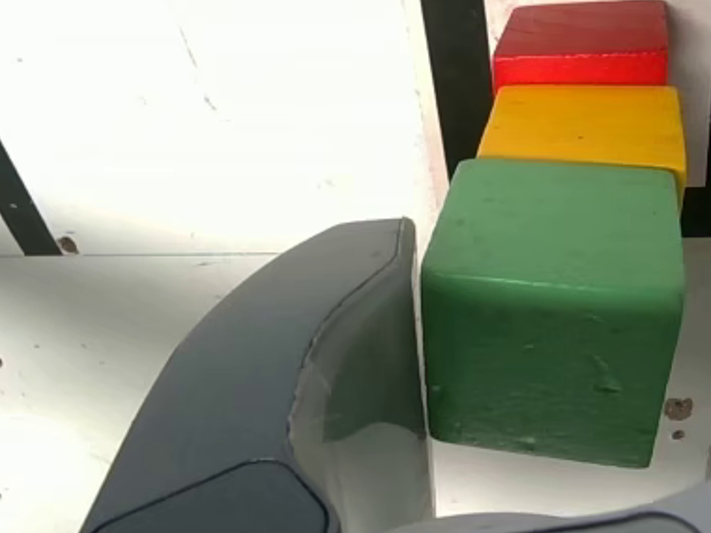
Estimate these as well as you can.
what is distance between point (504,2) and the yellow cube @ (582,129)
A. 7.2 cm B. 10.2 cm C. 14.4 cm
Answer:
A
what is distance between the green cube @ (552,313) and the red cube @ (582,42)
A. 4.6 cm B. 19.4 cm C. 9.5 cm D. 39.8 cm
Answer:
C
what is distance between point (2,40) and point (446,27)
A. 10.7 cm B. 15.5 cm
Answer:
B
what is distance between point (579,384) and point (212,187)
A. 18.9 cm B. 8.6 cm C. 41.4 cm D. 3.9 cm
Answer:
A
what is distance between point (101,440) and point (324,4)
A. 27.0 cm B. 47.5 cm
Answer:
A
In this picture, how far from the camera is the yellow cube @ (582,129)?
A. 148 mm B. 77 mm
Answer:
A
